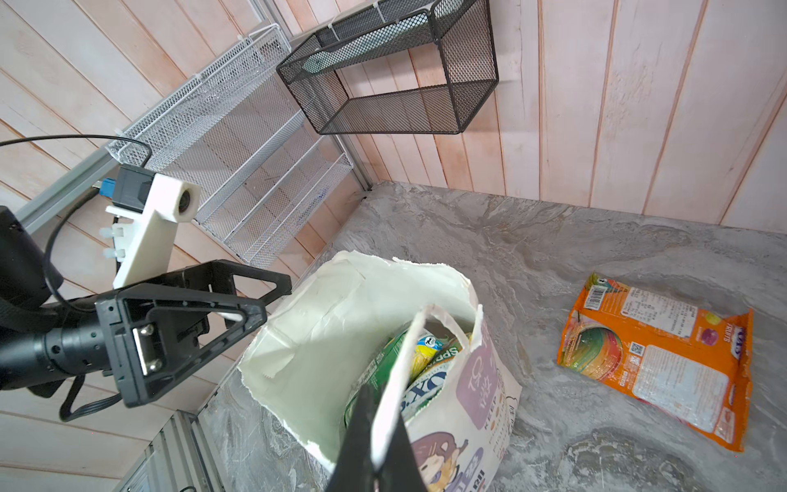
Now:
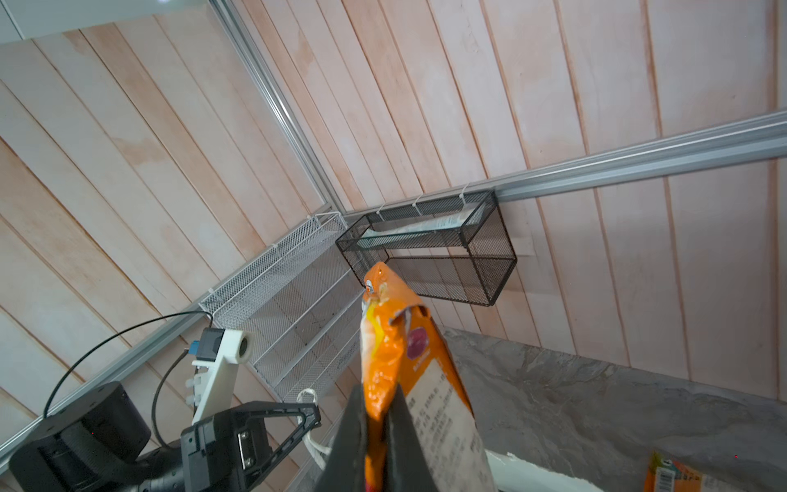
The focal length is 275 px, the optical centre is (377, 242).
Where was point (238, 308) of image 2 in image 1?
[160, 153]
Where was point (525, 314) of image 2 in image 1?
[495, 161]
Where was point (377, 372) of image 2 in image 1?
moved
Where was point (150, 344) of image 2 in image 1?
[57, 196]
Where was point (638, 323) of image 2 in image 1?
[613, 158]
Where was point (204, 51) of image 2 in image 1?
out of view
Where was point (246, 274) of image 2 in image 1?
[163, 111]
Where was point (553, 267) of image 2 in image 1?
[537, 95]
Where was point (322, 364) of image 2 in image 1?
[280, 220]
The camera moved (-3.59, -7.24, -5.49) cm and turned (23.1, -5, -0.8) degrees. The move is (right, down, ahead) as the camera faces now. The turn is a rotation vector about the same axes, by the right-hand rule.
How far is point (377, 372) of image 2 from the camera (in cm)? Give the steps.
In image 1: it moved, so can't triangulate
Estimated depth ≈ 7.9 cm
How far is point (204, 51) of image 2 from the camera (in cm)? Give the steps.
In image 1: out of view, so can't triangulate
Estimated depth ≈ 62.3 cm
